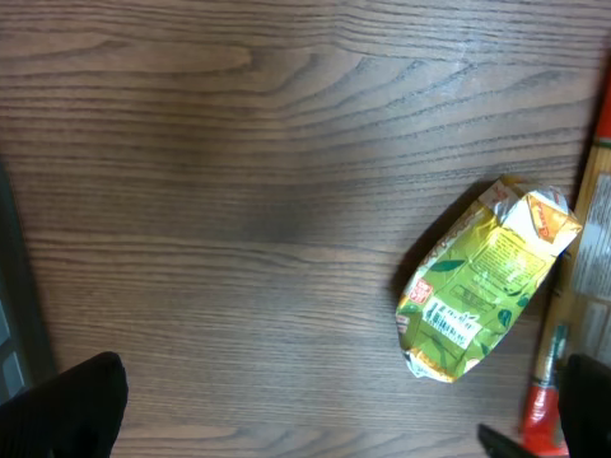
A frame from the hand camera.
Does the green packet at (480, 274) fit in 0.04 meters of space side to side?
No.
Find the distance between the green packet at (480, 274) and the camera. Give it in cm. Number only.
24.5
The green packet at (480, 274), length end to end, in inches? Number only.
5.5
